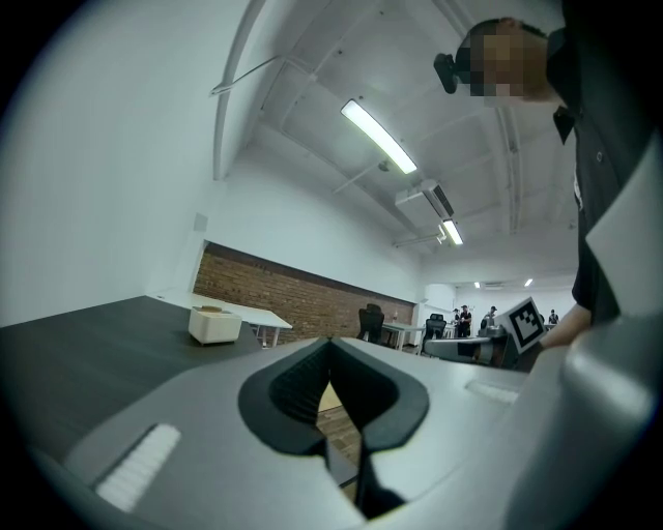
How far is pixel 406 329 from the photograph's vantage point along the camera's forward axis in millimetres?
2681

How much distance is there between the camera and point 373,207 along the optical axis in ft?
10.115

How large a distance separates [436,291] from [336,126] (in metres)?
5.829

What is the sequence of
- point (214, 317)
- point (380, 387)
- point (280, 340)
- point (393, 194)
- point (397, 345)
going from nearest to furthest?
point (380, 387)
point (214, 317)
point (280, 340)
point (393, 194)
point (397, 345)

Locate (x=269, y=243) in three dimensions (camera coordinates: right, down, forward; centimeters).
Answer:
(-78.9, -27.4, 206.6)

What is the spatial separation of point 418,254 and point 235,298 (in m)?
5.016

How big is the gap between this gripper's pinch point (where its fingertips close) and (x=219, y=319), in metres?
0.622

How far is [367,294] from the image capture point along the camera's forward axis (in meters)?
3.230

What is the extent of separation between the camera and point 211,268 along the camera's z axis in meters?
1.713

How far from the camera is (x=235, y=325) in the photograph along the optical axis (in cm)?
60.8

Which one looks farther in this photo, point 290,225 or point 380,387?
point 290,225

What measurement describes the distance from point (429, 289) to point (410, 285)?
1.002 meters

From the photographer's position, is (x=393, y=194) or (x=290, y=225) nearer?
(x=290, y=225)

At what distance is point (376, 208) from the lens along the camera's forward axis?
10.175 ft

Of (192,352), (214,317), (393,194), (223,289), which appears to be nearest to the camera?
(192,352)

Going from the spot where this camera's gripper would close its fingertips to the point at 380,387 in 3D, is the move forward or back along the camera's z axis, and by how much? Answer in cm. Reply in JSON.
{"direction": "back", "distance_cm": 5.0}

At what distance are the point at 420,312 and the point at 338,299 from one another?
315.7cm

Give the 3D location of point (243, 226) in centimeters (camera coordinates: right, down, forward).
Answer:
(-108.6, -49.0, 187.3)

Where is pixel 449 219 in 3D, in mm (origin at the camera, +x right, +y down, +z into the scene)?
(2228, -804, 2398)

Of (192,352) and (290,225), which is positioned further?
(290,225)

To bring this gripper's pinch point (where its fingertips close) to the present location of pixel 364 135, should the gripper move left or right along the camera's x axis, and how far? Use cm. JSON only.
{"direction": "right", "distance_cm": 49.8}

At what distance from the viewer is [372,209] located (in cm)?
316.8

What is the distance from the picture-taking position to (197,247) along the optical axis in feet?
4.877

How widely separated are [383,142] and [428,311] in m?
5.207

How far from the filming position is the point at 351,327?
2.904 metres

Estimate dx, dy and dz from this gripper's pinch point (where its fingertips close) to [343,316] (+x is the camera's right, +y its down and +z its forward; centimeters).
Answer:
(28.7, 92.5, 270.4)

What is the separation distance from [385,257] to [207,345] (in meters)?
3.597
